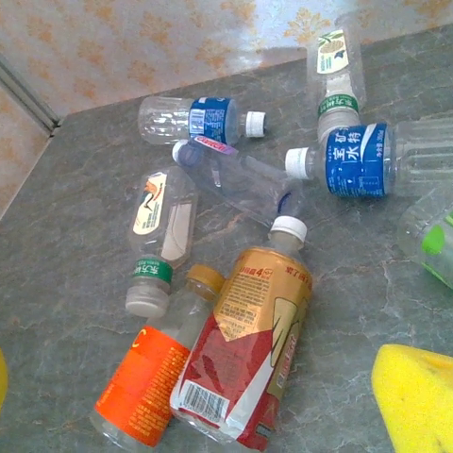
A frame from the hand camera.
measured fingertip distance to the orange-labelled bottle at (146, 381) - 21cm
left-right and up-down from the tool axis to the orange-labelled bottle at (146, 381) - left 3cm / down 16cm
